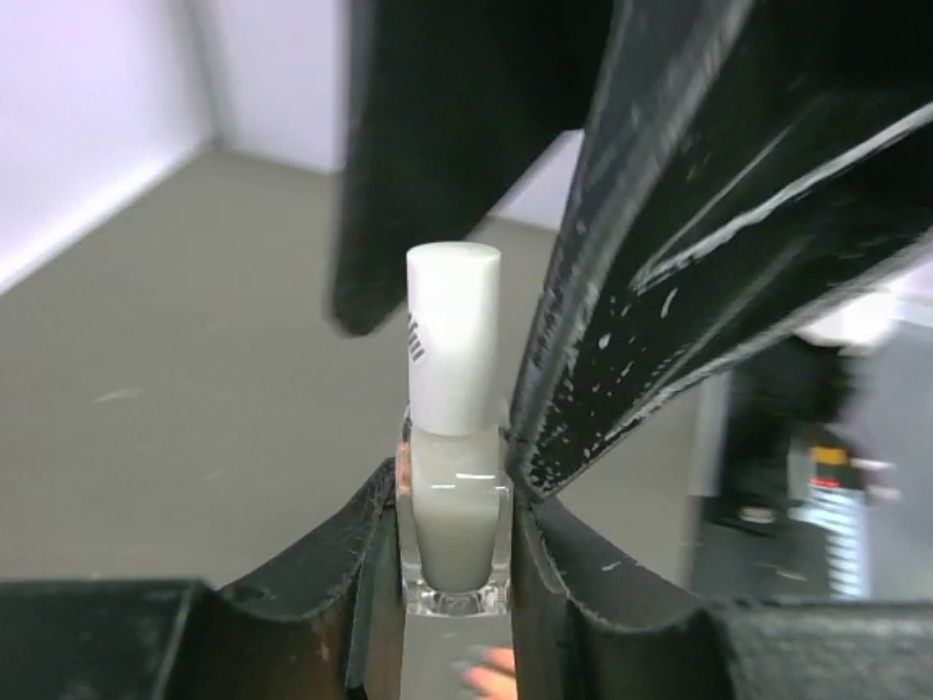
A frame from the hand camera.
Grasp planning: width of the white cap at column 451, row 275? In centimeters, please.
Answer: 1.4 centimeters
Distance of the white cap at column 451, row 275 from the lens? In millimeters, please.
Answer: 95 millimeters
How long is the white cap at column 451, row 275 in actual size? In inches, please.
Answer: 1.2 inches
